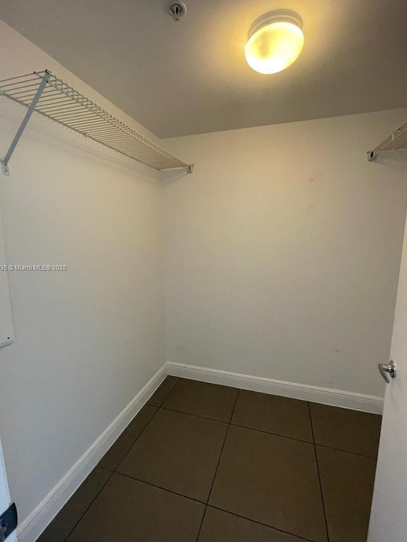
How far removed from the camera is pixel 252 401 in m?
2.32

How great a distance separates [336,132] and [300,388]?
6.84ft

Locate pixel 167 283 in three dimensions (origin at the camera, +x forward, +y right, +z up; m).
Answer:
(2.60, -0.36, -0.12)

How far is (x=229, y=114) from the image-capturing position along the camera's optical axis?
6.12 ft

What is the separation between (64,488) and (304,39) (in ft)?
8.32

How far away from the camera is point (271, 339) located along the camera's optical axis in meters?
2.36

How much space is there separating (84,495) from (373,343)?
2214 mm

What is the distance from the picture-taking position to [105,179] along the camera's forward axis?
5.57 feet

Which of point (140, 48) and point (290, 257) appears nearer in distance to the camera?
point (140, 48)

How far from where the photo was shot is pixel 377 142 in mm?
1879

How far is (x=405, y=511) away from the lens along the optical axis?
88 centimetres

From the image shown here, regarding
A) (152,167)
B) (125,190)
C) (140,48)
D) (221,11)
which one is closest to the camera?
(221,11)

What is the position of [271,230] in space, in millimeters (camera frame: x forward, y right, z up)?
(2198, 565, 338)

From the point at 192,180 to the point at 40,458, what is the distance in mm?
2125

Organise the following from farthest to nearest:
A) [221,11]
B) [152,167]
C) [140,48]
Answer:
[152,167] → [140,48] → [221,11]

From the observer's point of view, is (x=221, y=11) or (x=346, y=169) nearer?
(x=221, y=11)

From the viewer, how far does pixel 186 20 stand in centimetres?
105

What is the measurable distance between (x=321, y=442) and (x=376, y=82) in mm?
2297

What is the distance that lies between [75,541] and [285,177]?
8.34 ft

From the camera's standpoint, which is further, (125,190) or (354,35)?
(125,190)

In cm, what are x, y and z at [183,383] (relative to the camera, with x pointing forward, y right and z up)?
(260, -20, -110)

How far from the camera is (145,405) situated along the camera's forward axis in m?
2.28

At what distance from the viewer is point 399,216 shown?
1.90 meters
